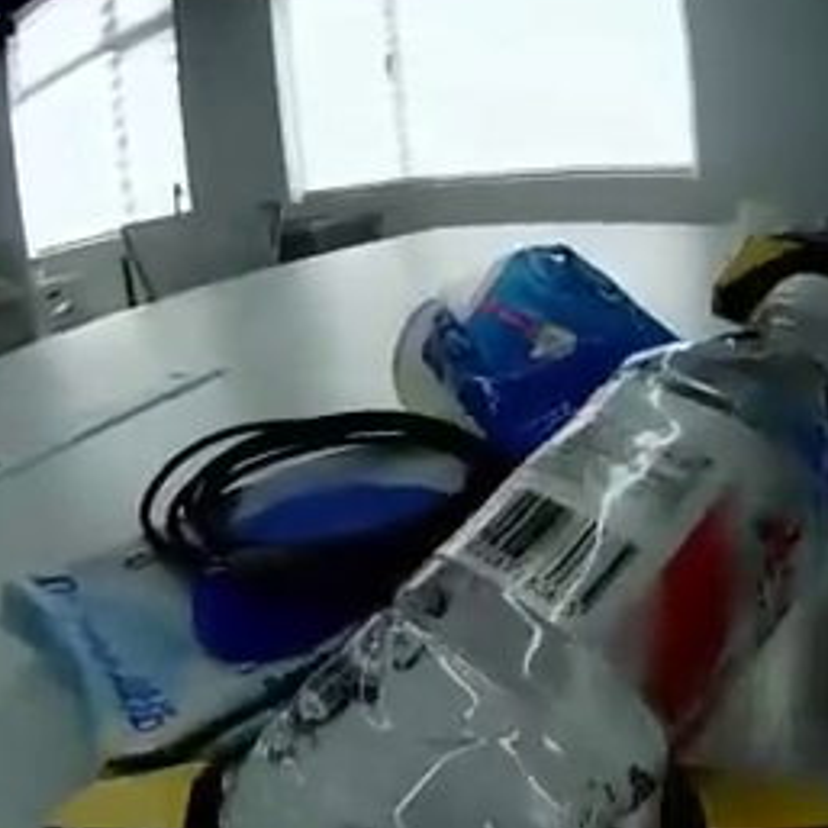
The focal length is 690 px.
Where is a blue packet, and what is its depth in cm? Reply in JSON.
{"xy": [549, 327], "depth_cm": 26.3}
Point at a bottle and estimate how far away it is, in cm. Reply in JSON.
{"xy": [462, 755], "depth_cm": 9.3}
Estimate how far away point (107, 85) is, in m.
3.13
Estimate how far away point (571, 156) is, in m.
2.36
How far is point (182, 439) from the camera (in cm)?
41.5
